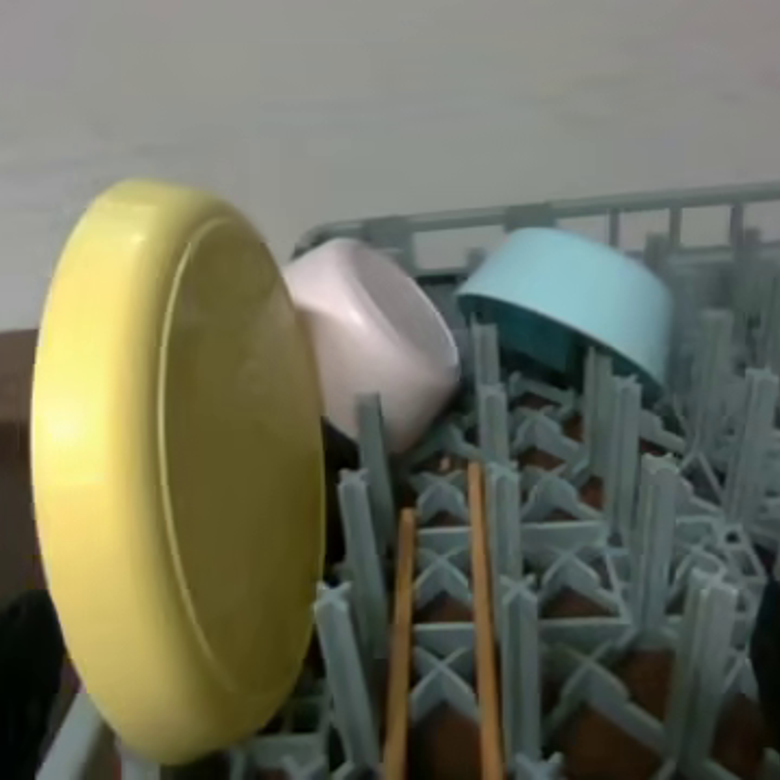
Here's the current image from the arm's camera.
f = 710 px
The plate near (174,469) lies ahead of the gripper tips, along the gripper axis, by 2.8 in.
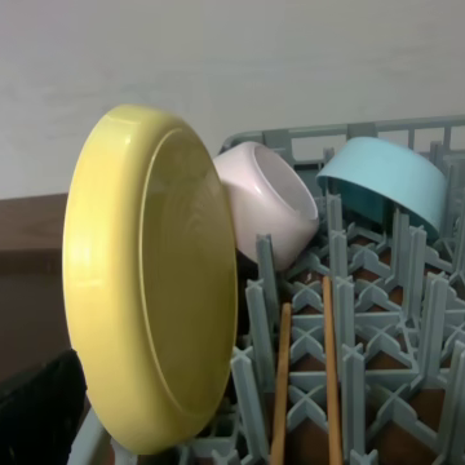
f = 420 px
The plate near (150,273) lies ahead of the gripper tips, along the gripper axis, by 3.0 in.
